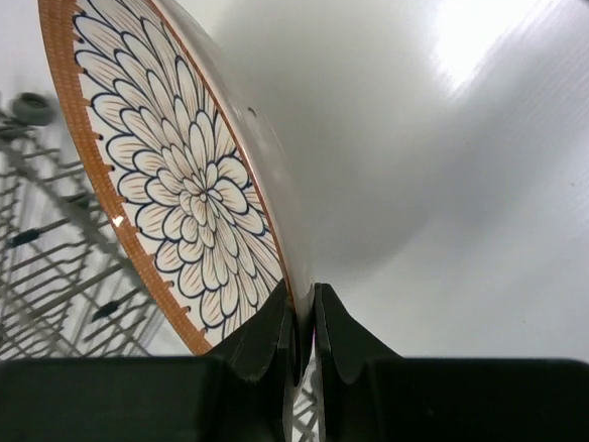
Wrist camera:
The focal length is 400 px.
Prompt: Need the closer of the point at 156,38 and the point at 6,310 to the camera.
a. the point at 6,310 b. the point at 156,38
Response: b.

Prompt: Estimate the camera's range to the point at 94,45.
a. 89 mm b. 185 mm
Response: b.

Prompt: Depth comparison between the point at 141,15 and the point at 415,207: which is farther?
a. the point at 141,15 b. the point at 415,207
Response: b.

